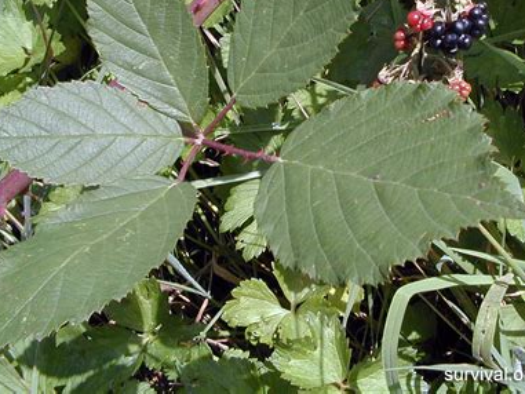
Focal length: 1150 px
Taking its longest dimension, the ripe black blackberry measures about 2.1 cm.
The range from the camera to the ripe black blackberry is 35.7 cm.
